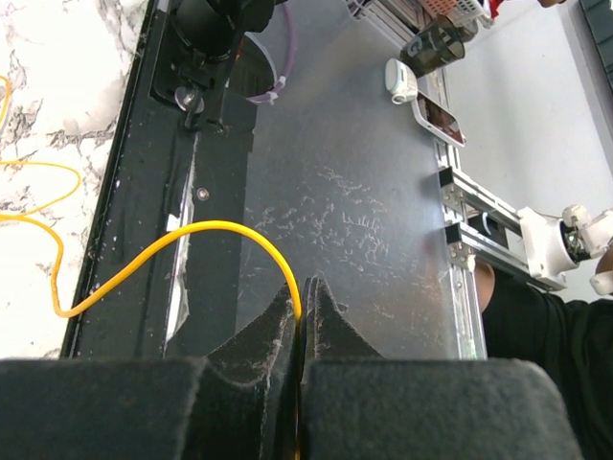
- Give me the depth of pixel (x=376, y=310). Round it. Say it as you would aloud.
- twenty inches
- Work out how far pixel (x=11, y=262) is from pixel (x=169, y=191). Round it. Say it as you would aloud.
- five inches
- distance pixel (x=558, y=117) and pixel (x=8, y=95)
Round it. Say it as you would aloud.
- ninety-six inches
